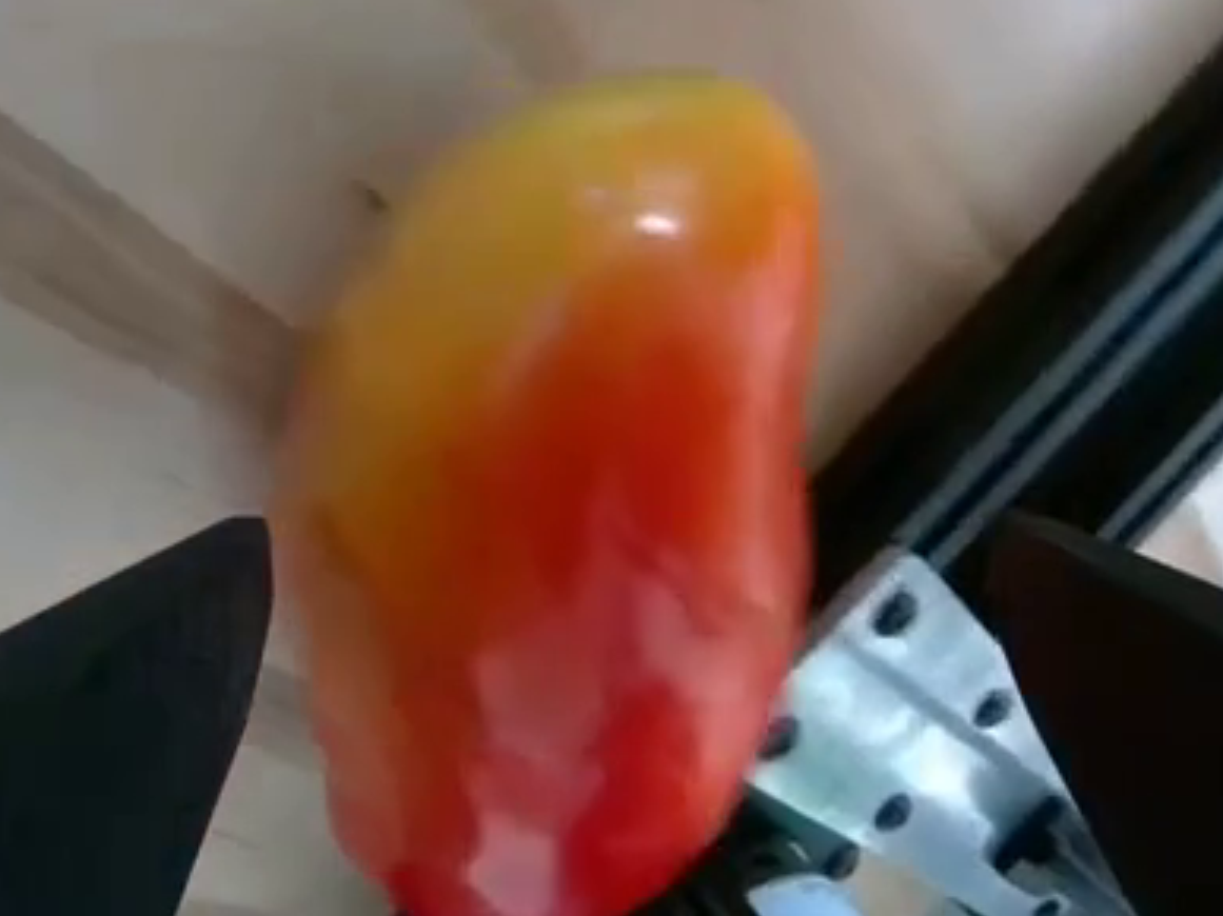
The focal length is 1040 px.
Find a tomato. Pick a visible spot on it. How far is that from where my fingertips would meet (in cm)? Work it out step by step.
Where the fingertips would meet: at (668, 589), depth ≈ 10.9 cm
Tomato: at (541, 484), depth ≈ 9.5 cm
Ahead = object depth - fingertip depth = 9.5 - 10.9 = -1.4 cm
Right of the fingertips ≈ -1.3 cm
Down from the fingertips ≈ -1.2 cm
Straight-line distance = sqrt(ahead^2 + right^2 + down^2) = sqrt((-1.4)^2 + (-1.3)^2 + (-1.2)^2) = 2.3 cm
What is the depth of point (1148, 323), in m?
0.162
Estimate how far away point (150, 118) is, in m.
0.109
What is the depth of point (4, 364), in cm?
11.5
